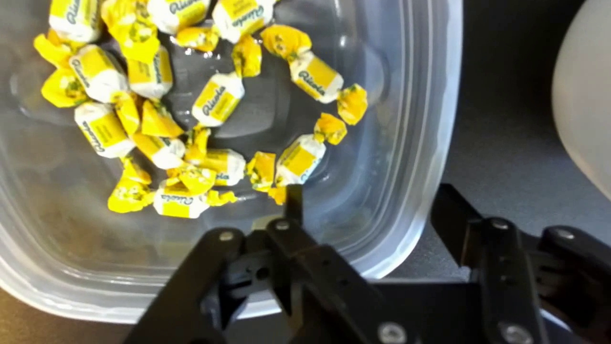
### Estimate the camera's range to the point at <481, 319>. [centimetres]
About 8.1 centimetres

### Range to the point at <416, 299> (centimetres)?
About 9.0 centimetres

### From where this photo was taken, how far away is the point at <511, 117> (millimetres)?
About 189 millimetres

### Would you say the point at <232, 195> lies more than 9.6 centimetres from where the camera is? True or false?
True

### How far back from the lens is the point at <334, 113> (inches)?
About 6.9 inches

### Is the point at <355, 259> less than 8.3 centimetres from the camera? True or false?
False

